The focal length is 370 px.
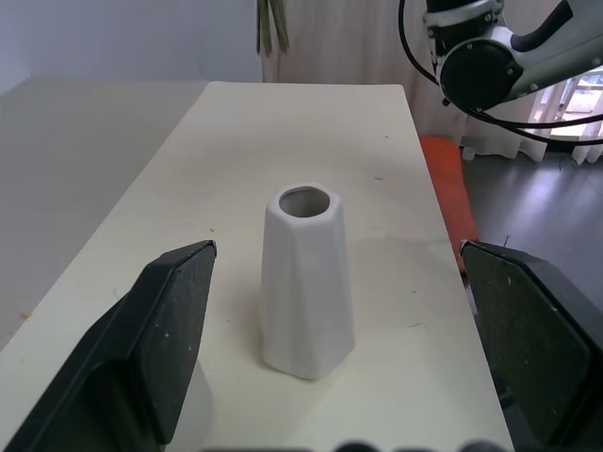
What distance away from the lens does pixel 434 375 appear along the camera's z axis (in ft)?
0.90

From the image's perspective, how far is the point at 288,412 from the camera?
25.6 cm

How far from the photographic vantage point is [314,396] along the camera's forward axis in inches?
10.39

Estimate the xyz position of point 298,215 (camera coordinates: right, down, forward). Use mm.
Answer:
(-2, -7, 217)

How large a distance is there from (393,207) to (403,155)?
122 mm

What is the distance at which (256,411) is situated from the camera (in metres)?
0.26

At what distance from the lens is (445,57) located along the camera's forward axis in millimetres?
338

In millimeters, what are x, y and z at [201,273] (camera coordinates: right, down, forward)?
(-25, 11, 91)

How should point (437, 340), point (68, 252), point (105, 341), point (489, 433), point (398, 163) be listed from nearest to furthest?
point (105, 341) → point (489, 433) → point (437, 340) → point (68, 252) → point (398, 163)

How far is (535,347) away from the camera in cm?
7.2

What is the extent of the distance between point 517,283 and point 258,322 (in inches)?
9.95

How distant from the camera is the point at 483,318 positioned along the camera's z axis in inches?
3.66

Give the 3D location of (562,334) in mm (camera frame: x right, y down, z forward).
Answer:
(46, 19, 65)

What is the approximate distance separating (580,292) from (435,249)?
0.31 metres

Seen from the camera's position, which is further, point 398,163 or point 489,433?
point 398,163

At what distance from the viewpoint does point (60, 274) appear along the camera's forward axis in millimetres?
356

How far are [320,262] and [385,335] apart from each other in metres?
0.12

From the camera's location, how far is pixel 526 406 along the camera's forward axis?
0.07 meters

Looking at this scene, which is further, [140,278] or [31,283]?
[31,283]

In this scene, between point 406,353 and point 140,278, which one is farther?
point 406,353

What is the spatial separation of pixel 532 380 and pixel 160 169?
0.50 meters

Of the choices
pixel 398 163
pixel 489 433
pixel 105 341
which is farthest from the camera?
pixel 398 163

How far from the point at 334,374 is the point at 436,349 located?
0.275 ft
